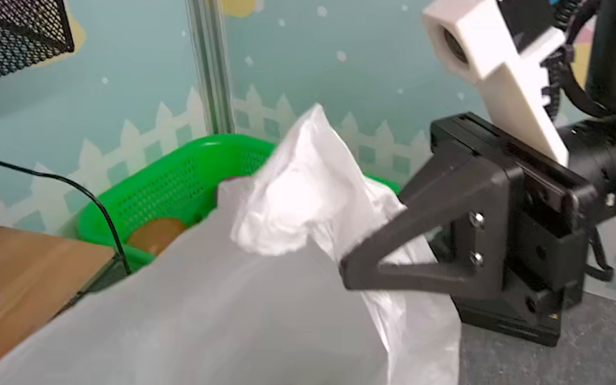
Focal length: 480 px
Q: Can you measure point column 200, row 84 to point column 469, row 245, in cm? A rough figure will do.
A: I get 71 cm.
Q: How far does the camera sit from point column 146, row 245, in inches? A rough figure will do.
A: Depth: 28 in.
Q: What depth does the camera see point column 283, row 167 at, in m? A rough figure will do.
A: Somewhere near 0.18 m.
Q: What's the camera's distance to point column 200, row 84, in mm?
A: 855 mm or so.
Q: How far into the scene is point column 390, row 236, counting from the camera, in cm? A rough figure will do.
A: Roughly 21 cm.
